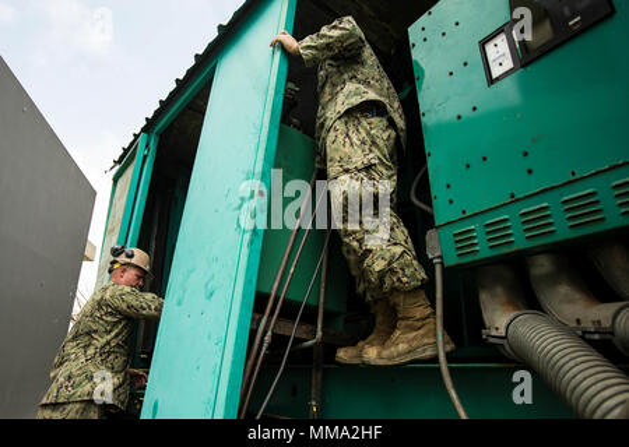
Q: how far away is the camouflage uniform at pixel (361, 148) from the camera in this shot
(Unit: centimeters) Just the number.
A: 184
